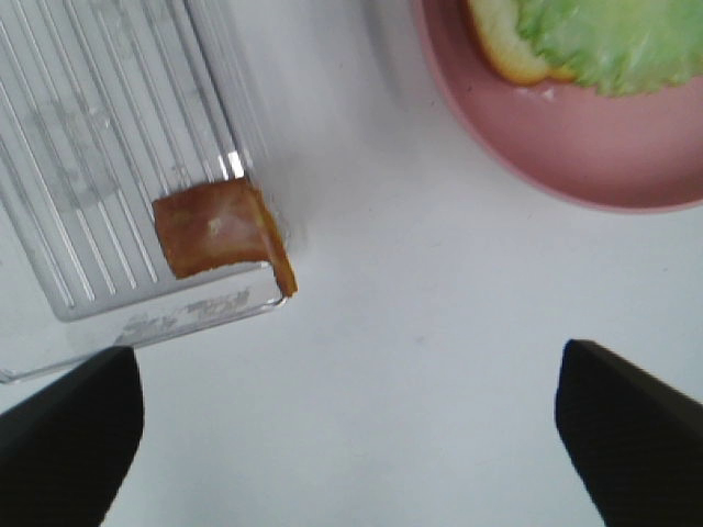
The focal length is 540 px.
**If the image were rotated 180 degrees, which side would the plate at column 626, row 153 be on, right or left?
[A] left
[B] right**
A

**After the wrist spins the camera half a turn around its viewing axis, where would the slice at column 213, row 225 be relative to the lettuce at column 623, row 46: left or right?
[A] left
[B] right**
B

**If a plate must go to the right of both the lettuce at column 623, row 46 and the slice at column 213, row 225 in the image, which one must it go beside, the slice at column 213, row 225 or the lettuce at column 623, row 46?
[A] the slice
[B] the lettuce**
B

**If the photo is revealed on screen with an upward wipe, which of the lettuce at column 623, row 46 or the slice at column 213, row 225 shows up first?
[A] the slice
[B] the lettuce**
A

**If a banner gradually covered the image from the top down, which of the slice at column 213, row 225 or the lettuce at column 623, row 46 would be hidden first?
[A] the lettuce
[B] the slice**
A

